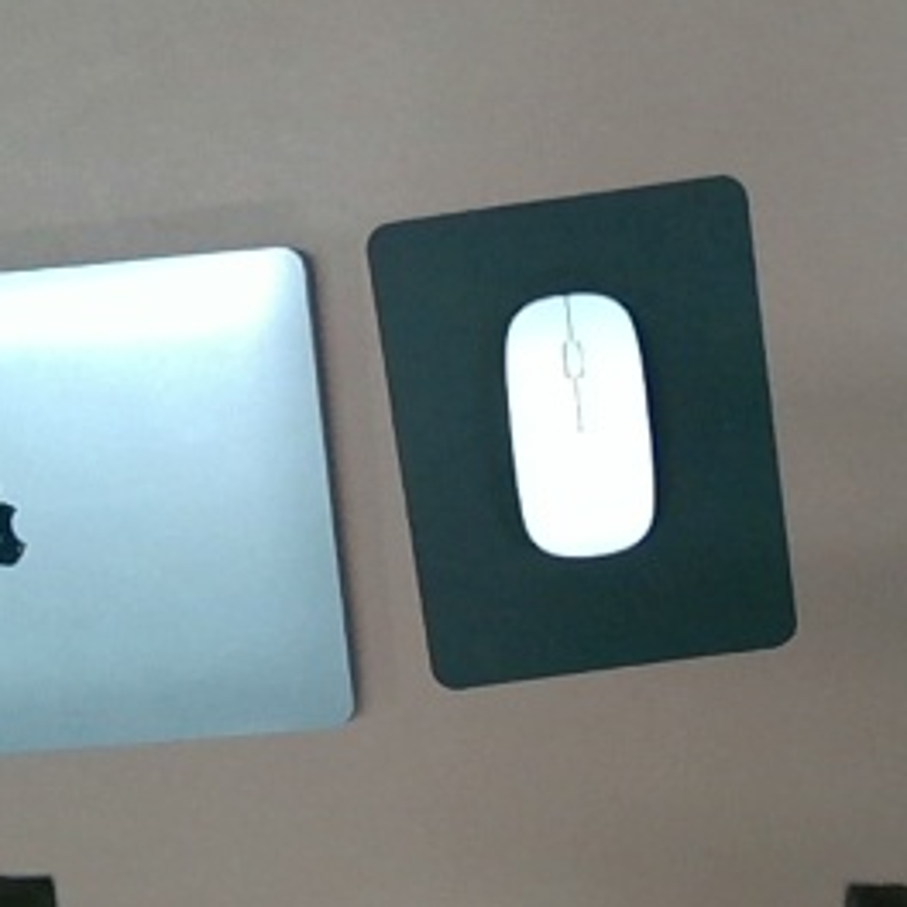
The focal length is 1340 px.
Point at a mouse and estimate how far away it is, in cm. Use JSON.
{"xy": [578, 417], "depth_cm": 56.4}
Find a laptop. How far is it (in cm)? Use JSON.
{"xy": [8, 510], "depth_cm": 58.1}
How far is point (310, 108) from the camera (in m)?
0.565
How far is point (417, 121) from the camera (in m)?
0.566
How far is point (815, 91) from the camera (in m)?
0.564
